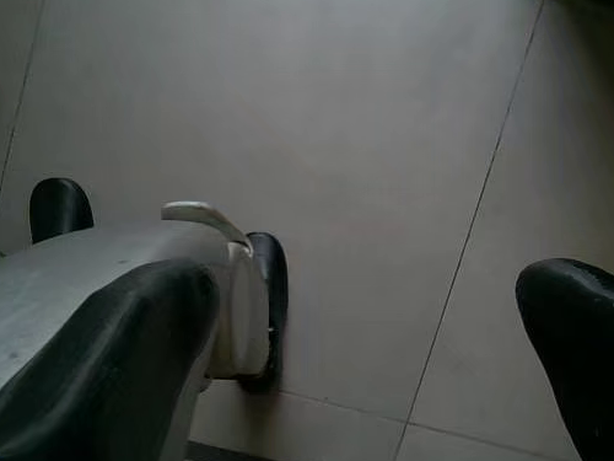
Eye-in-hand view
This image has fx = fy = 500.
Q: Is pixel (300, 349) nearer than 2 m to the camera or not?
a) No
b) Yes
A: b
Q: Is pixel (226, 232) nearer than 0.5 m to the camera or not?
a) No
b) Yes
A: b
Q: Is pixel (33, 173) nearer than 1.6 m to the camera or not?
a) No
b) Yes
A: b
